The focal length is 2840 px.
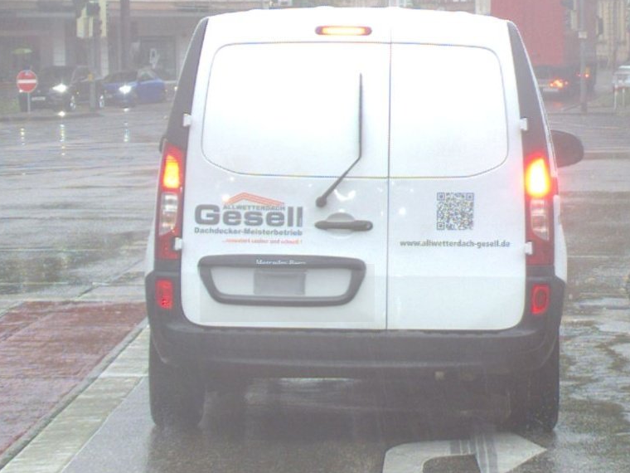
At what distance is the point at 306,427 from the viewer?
11.4 metres

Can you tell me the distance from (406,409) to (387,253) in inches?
24.6

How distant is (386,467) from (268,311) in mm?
831

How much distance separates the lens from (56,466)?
1122cm

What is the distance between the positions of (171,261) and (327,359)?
0.76 meters

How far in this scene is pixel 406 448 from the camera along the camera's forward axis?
11391 millimetres

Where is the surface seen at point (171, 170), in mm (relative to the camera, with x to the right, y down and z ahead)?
(-578, -265, 11456)

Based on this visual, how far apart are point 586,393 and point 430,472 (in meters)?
0.70

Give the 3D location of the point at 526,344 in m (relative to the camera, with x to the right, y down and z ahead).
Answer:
(0.85, 0.43, 11.39)

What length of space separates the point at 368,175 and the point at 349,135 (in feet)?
0.60

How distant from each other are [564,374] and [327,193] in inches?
47.1

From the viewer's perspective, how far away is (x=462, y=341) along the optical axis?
11406mm

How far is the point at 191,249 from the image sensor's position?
11.3m

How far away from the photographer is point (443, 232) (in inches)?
448

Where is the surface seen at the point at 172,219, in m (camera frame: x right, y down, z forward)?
(-0.57, -0.07, 11.42)

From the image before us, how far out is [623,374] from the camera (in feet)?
37.2

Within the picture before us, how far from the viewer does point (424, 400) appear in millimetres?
11407

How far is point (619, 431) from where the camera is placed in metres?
11.3
